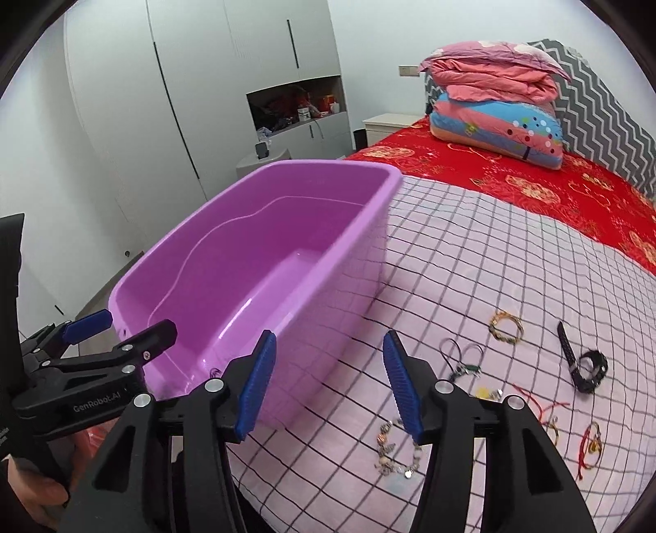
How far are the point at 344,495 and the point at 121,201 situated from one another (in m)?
1.570

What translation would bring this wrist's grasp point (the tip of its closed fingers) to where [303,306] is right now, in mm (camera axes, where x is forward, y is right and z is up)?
(40, -19, 19)

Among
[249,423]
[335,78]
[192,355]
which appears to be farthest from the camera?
[335,78]

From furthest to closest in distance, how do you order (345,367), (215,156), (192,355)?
(215,156)
(192,355)
(345,367)

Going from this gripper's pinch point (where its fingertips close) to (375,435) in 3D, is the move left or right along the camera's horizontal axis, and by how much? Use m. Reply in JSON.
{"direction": "right", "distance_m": 0.054}

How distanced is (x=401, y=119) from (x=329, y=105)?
0.794 meters

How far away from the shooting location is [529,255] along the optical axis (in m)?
0.407

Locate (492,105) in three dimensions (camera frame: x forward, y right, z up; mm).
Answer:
(674, 660, 707)

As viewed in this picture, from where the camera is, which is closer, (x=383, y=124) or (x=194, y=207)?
(x=194, y=207)

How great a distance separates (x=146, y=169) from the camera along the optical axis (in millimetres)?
1034

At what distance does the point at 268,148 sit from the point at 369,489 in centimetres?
153.0

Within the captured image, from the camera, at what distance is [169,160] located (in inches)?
44.06

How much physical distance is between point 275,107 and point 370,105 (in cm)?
84.9

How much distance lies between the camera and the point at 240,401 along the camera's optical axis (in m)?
0.072

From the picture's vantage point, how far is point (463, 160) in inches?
30.82

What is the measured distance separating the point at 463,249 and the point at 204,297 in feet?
1.546

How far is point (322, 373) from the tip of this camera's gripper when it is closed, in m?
0.182

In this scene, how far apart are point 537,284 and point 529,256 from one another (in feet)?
0.283

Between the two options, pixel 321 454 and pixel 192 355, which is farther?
pixel 192 355

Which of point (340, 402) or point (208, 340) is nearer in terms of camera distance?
point (340, 402)

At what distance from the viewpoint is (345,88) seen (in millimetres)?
1842

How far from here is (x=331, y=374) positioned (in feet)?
1.040

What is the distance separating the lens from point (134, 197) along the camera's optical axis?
1.051 m

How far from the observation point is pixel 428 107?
55.21 inches

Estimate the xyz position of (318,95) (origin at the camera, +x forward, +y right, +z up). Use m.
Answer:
(1.977, -0.103, 1.795)

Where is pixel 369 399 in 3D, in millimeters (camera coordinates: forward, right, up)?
(286, 49, -149)

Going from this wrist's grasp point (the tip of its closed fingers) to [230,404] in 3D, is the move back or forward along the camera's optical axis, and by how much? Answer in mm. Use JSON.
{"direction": "back", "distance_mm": 58}
